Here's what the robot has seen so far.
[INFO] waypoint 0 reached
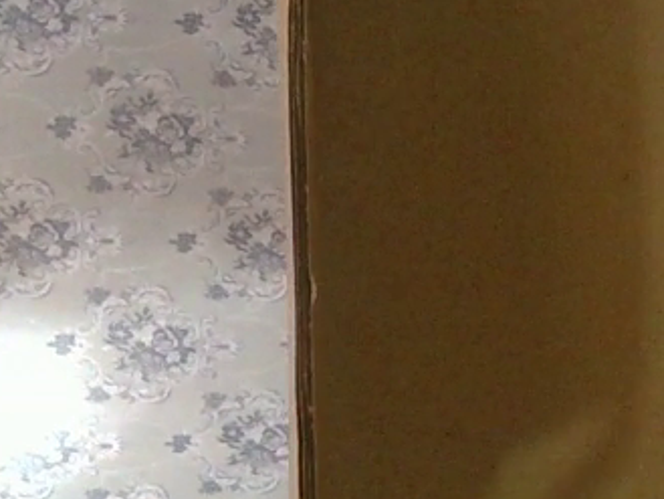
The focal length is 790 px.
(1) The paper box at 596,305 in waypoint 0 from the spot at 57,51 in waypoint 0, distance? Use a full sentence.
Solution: Taking depth into account, the paper box at 596,305 in waypoint 0 and the spot at 57,51 in waypoint 0 are 329mm apart.
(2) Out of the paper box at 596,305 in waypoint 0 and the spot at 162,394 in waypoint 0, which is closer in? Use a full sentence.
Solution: Of the paper box at 596,305 in waypoint 0 and the spot at 162,394 in waypoint 0, the shallower in depth is the paper box at 596,305 in waypoint 0.
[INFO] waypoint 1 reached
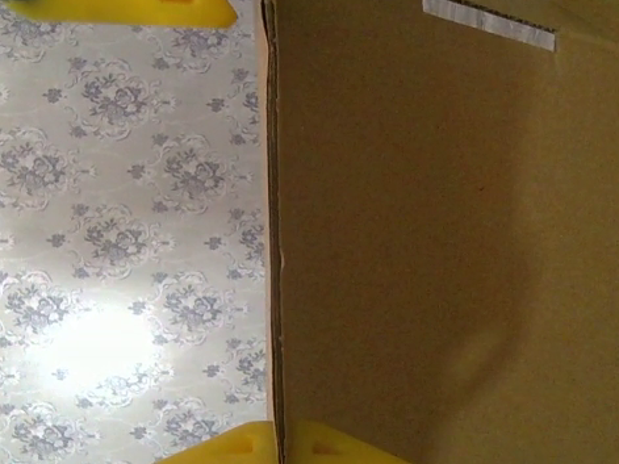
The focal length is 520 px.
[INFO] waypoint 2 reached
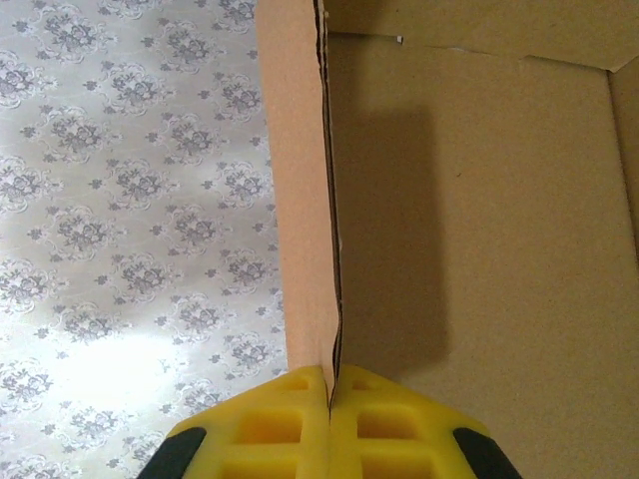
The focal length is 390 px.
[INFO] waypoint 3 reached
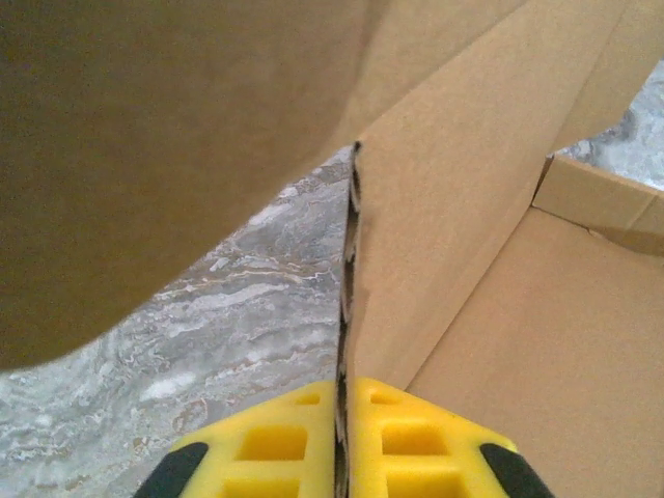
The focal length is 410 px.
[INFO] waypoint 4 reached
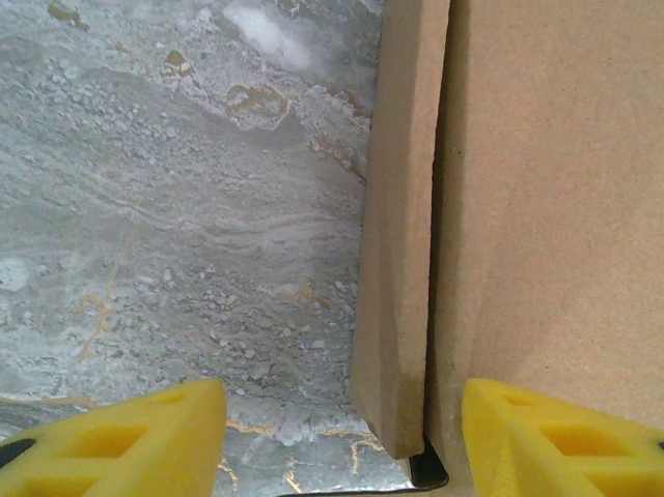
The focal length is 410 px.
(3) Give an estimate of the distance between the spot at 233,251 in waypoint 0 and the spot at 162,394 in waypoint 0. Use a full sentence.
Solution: The spot at 162,394 in waypoint 0 lies at a distance from the spot at 233,251 in waypoint 0 of about 91mm.
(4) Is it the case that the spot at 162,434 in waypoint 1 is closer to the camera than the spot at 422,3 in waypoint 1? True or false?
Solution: false
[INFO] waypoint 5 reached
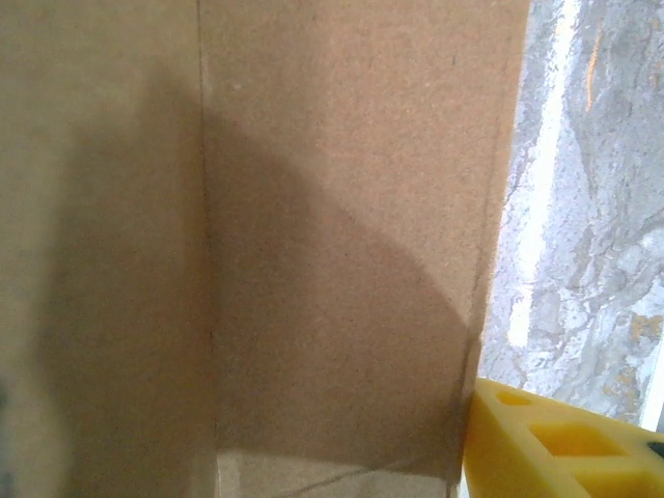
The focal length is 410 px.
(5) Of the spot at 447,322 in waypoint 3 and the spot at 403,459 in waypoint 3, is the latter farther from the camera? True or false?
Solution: false
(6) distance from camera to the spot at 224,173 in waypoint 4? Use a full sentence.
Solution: Seen from the camera, the spot at 224,173 in waypoint 4 lies at a depth of 139mm.
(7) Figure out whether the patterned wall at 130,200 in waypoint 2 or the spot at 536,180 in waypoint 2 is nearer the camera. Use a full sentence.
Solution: Depth-wise, of the spot at 536,180 in waypoint 2 and the patterned wall at 130,200 in waypoint 2, the nearer is the spot at 536,180 in waypoint 2.
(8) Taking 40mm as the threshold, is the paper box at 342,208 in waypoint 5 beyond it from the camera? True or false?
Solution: true
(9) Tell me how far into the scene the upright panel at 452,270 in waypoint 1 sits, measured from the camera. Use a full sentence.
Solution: The upright panel at 452,270 in waypoint 1 sits 161mm from the camera.
